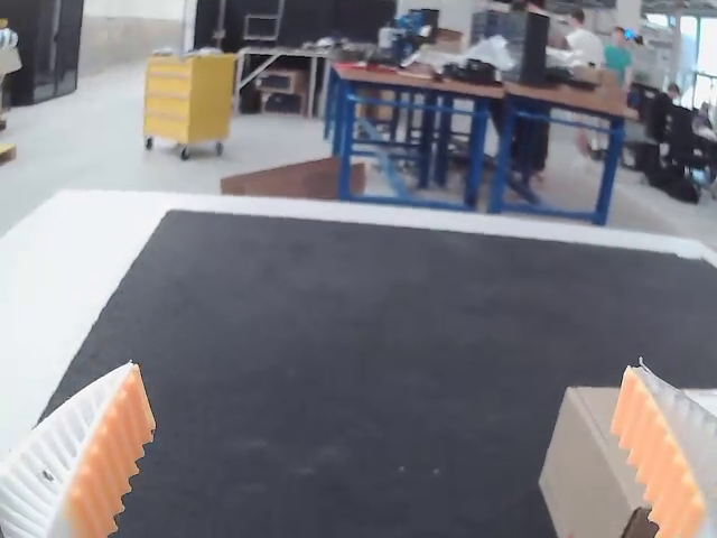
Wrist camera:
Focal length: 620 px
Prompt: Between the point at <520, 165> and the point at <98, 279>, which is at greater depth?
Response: The point at <520, 165>

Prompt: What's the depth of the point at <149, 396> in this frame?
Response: Approx. 1.5ft

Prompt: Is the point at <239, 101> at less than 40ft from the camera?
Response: Yes

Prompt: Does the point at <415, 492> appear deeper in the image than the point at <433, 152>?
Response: No

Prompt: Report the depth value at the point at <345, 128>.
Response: Approx. 10.0ft

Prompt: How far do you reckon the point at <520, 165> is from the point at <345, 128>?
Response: Approx. 6.8ft

